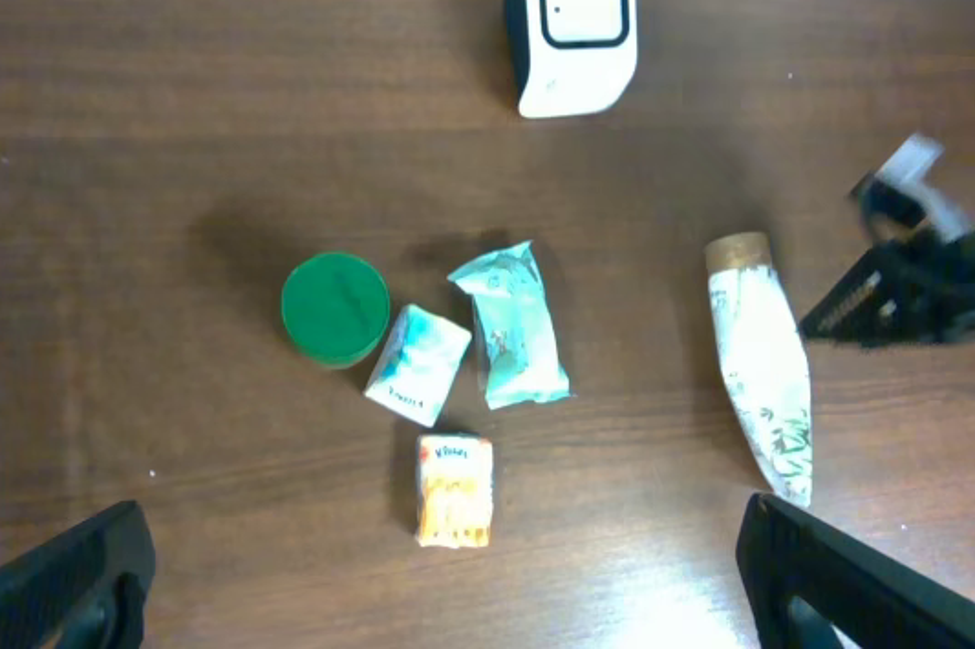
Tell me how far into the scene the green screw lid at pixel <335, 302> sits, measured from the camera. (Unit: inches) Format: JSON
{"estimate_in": 14.2}
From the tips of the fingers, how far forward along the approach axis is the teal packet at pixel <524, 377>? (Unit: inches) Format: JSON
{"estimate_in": 11.1}
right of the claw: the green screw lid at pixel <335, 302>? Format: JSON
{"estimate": false}
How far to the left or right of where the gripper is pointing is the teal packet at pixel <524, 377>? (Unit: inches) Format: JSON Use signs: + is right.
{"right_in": 2.0}
